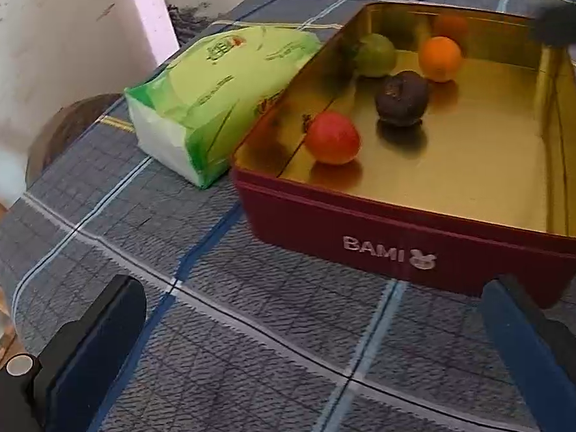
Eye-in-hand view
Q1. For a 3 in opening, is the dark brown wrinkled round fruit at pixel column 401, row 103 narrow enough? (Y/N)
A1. Y

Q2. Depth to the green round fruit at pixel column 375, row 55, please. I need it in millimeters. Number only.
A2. 310

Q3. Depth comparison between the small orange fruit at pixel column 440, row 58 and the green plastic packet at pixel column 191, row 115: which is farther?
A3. small orange fruit

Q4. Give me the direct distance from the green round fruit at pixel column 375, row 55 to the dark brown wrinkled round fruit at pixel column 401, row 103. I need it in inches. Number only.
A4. 2.7

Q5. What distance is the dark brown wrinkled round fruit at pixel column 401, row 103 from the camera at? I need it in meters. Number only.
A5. 0.260

